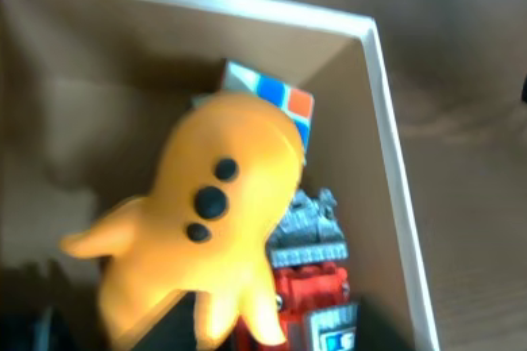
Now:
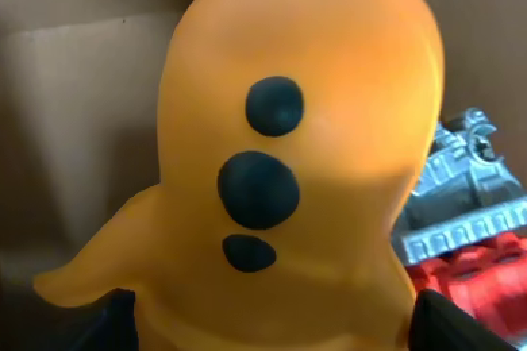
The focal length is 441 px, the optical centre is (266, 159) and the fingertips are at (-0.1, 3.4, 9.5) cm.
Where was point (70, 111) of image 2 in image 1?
[70, 136]
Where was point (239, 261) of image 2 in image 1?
[193, 236]
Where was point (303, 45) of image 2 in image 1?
[242, 146]
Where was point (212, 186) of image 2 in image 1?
[187, 197]
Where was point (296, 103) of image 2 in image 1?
[231, 169]
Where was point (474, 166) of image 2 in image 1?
[321, 221]
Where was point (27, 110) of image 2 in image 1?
[43, 129]
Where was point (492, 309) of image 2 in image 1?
[311, 298]
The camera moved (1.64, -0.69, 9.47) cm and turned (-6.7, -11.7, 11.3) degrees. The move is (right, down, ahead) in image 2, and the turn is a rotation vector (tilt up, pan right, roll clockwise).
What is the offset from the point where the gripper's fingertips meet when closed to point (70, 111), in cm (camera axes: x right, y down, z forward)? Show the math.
In image 1: (70, 136)
Lens distortion: small
Corrected for the turn = (70, 136) rotated by (6.7, 11.7, -11.3) degrees = (163, 115)
Disparity in x = 163 - 70 = 93 px
Pixels from centre = 163 - 266 = -103 px
Depth = (focal length × move right - pixels from centre × move ahead) / disparity = (441 × 1.64 - (-103) × 9.47) / 93 = (723.24 - (-975.41)) / 93 = 1698.65 / 93 = 18.3 cm
Right of the camera = (x - centre x) × depth / focal length = (70 - 266) × 18.3 / 441 = -8.1 cm
Down from the camera = (y - centre y) × depth / focal length = (111 - 159) × 18.3 / 441 = -2.0 cm
Offset = (right, down, depth) - fingertips = (-8.1, -2.0, 18.3) - (-0.1, 3.4, 9.5) = (-8.0, -5.4, 8.8) cm
Between the fingers? no
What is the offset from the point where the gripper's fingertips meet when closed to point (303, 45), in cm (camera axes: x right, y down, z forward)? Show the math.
In image 1: (242, 146)
Lens distortion: small
Corrected for the turn = (242, 146) rotated by (6.7, 11.7, -11.3) degrees = (325, 90)
Disparity in y = 90 - 45 = 45 px
Pixels from centre = 90 - 159 = -69 px
Depth = (focal length × move down - pixels from centre × move ahead) / disparity = (441 × (-0.69) - (-69) × 9.47) / 45 = (-304.29 - (-653.43)) / 45 = 349.14 / 45 = 7.8 cm
Right of the camera = (x - centre x) × depth / focal length = (303 - 266) × 7.8 / 441 = 0.7 cm
Down from the camera = (y - centre y) × depth / focal length = (45 - 159) × 7.8 / 441 = -2.0 cm
Offset = (right, down, depth) - fingertips = (0.7, -2.0, 7.8) - (-0.1, 3.4, 9.5) = (0.8, -5.4, -1.7) cm
Between the fingers? no
